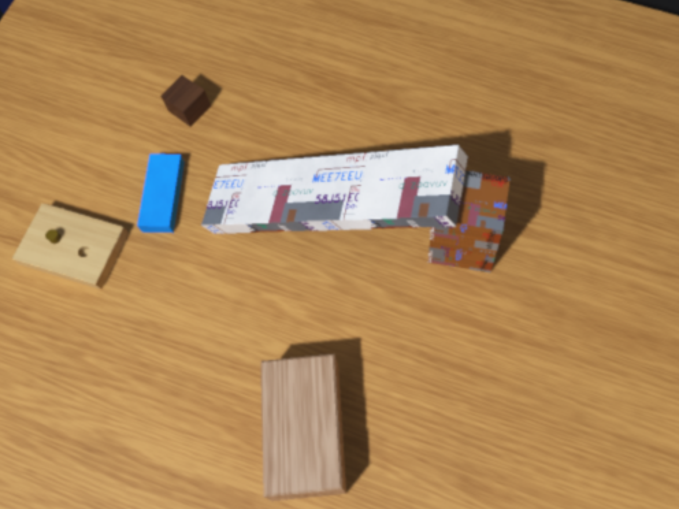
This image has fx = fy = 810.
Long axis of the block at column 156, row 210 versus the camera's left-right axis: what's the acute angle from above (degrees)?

about 87 degrees

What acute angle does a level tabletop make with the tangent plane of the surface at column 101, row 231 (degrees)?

about 0 degrees

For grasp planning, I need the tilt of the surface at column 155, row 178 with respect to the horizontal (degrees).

about 0 degrees

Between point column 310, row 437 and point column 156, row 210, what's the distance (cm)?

about 22 centimeters

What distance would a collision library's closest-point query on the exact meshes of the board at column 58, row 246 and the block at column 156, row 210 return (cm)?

about 1 centimeter

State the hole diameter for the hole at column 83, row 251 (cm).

about 1 centimeter

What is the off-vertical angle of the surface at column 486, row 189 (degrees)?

about 90 degrees

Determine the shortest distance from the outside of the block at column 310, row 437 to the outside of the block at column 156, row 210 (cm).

about 14 centimeters

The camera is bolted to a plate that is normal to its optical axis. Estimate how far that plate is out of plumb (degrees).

about 69 degrees

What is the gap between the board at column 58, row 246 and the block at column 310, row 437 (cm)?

about 15 centimeters

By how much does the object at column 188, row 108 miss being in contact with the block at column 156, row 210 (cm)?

about 3 centimeters

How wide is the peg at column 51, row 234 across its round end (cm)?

about 1 centimeter

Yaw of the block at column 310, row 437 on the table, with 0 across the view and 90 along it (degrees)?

about 86 degrees

